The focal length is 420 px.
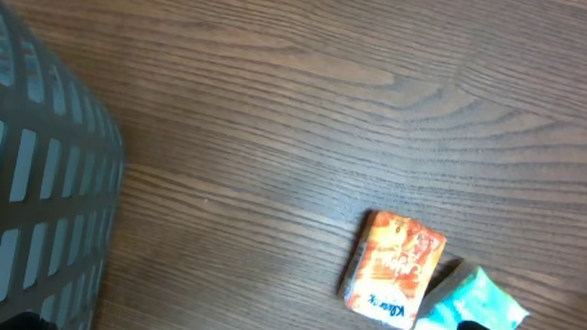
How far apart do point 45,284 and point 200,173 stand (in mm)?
163

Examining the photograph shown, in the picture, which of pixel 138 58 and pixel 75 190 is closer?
pixel 75 190

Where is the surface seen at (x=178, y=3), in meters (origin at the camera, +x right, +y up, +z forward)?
(-0.093, 0.129, 0.335)

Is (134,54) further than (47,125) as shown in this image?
Yes

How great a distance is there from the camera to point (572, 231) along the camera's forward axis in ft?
1.14

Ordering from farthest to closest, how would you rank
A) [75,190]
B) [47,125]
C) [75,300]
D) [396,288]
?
[396,288] > [75,300] > [75,190] > [47,125]

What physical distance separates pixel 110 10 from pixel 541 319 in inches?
16.58

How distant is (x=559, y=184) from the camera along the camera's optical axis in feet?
1.15

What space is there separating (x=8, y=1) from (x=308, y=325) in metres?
0.36

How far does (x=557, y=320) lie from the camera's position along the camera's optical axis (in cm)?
34.2

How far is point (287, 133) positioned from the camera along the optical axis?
0.34 meters

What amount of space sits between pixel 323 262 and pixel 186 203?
0.12 meters

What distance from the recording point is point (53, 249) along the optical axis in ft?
0.59

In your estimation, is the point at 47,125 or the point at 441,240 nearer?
the point at 47,125

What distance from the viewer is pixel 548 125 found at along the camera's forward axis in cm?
35.3

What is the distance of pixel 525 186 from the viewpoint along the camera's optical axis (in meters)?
0.35

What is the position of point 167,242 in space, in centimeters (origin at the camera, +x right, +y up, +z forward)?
(-10.1, -6.2, 32.2)

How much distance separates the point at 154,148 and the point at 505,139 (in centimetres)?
27.8

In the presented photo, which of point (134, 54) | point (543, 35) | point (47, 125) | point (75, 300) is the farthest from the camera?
point (543, 35)

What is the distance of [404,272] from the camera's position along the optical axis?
0.31 metres

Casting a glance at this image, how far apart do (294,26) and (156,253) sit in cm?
21.1

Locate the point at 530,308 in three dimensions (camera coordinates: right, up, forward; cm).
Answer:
(18.6, -11.4, 34.1)

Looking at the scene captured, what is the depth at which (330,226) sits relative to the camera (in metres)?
0.33
